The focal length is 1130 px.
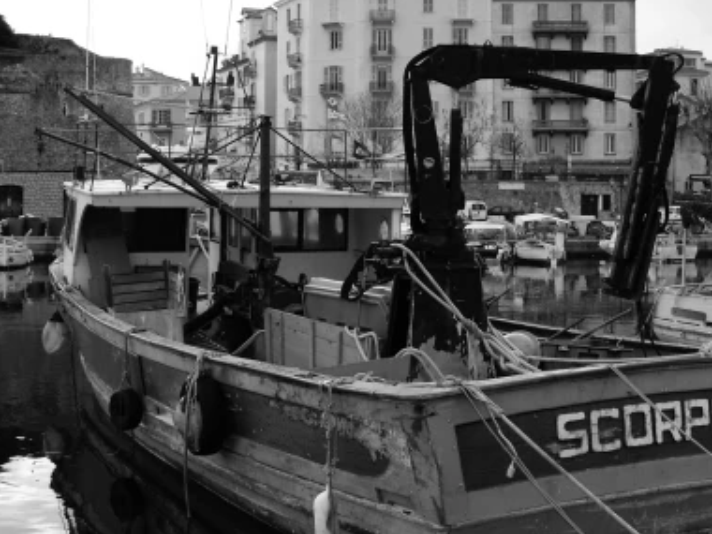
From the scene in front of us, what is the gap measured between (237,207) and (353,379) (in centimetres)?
608

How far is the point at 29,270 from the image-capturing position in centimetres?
3896

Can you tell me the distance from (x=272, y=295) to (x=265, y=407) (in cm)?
350

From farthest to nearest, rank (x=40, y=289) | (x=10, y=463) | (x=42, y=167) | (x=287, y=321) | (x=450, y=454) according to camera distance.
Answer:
1. (x=42, y=167)
2. (x=40, y=289)
3. (x=10, y=463)
4. (x=287, y=321)
5. (x=450, y=454)

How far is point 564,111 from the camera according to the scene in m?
63.6

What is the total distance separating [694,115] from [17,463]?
54.3 meters

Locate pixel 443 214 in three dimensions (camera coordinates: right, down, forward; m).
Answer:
(0.66, -0.40, 8.52)

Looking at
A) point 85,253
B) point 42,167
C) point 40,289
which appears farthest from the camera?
point 42,167

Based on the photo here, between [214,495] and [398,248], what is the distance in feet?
9.81

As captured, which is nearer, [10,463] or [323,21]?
[10,463]

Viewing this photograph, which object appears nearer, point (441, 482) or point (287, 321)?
point (441, 482)

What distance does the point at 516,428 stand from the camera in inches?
252

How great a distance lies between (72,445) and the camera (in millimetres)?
13148

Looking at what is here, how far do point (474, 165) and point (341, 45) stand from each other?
1002 cm

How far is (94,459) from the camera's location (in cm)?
1241

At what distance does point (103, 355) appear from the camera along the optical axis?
12235 mm

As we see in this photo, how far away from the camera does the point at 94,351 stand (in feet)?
42.2

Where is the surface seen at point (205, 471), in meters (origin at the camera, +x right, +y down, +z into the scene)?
(-1.25, 1.69, 9.50)

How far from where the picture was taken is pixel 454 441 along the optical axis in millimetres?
6466

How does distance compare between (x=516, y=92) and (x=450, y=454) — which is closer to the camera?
(x=450, y=454)

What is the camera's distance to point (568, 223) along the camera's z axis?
4868 cm

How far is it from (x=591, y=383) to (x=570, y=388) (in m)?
0.14

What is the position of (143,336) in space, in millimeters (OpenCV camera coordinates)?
(-1925, 624, 10303)
